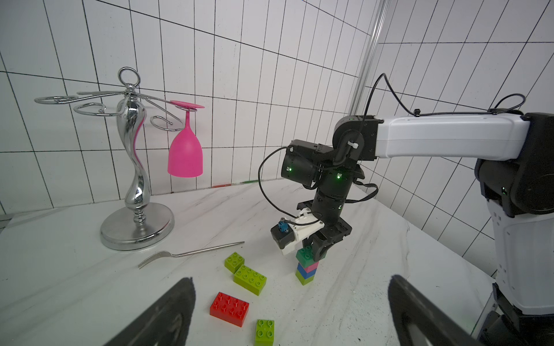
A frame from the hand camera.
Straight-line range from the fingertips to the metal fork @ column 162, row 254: 0.447 metres.
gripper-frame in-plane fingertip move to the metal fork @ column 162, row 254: Left by 0.275 metres and down by 0.254 metres.
